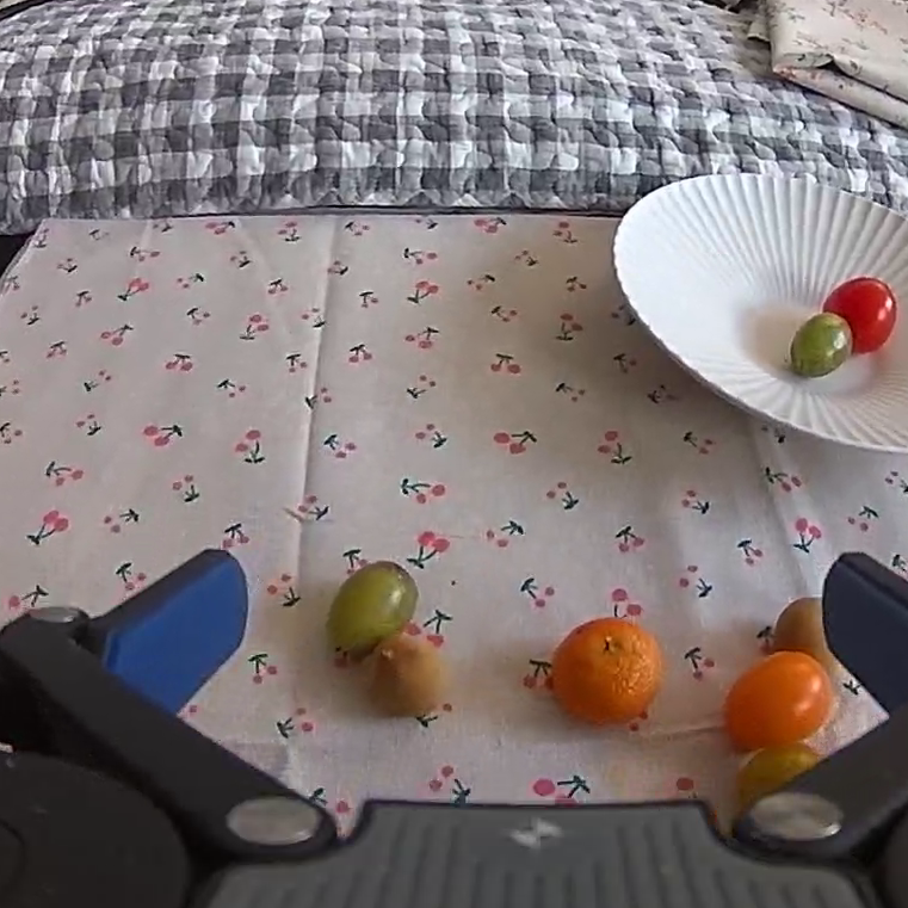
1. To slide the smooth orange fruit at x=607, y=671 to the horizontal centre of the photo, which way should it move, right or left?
Left.
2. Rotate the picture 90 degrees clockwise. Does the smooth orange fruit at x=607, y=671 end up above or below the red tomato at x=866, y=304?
Above.
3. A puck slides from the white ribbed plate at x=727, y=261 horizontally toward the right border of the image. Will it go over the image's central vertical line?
No.
